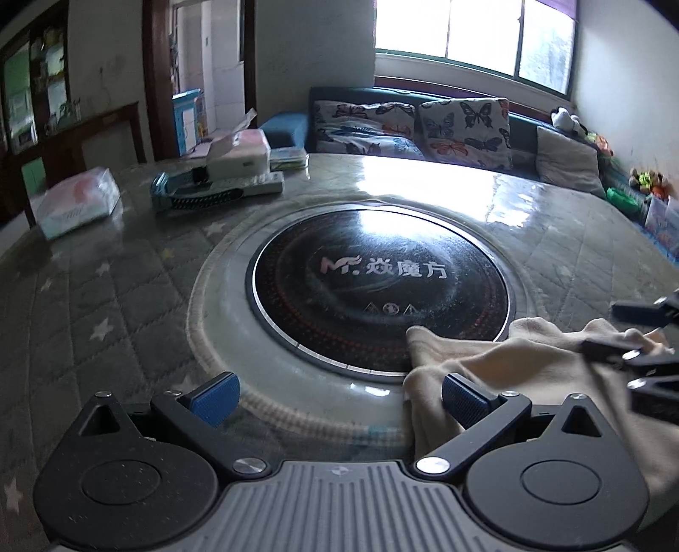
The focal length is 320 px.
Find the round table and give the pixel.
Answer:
(127, 271)

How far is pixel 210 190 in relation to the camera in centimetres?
36.1

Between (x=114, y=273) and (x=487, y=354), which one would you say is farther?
(x=114, y=273)

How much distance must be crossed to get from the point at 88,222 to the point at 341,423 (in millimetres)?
440

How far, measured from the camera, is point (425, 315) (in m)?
0.232

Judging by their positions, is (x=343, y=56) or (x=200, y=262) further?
(x=343, y=56)

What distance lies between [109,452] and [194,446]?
0.023 m

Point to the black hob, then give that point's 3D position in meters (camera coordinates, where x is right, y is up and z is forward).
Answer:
(377,288), at (0.030, 0.009, 0.255)

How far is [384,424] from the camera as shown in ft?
0.536

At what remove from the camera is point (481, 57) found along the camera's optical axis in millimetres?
1959

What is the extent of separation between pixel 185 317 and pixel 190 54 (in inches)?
173.79

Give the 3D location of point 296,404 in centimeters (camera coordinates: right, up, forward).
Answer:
(-2.5, -6.0, 17.1)

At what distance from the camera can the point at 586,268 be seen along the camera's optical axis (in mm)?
293

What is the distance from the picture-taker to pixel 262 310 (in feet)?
0.754

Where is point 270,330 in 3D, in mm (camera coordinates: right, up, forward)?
(-49, -22, 215)

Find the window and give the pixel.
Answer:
(475, 38)

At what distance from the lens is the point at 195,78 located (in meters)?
2.987

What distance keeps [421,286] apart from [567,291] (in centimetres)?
16.0

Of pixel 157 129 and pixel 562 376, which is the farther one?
pixel 157 129

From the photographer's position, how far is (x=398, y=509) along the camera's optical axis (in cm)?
4.6
